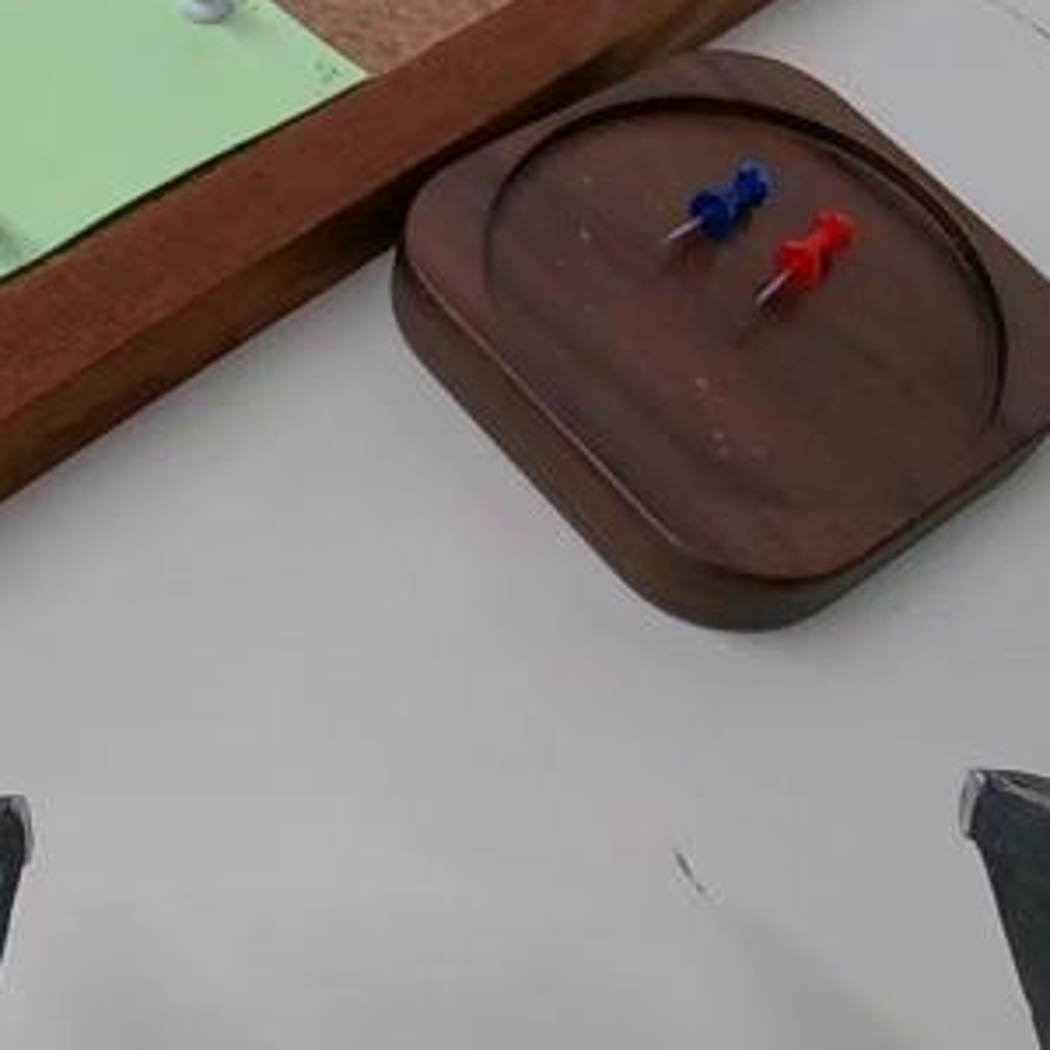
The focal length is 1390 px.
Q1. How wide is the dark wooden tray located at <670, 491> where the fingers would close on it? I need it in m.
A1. 0.088 metres

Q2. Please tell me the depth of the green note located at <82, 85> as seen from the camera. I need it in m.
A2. 0.211 metres

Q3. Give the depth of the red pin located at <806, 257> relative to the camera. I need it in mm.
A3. 211 millimetres

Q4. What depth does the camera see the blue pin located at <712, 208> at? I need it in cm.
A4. 21.2 centimetres

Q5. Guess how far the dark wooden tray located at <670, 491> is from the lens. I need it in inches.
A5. 7.5 inches

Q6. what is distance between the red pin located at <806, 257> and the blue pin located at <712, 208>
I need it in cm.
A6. 1.6 centimetres

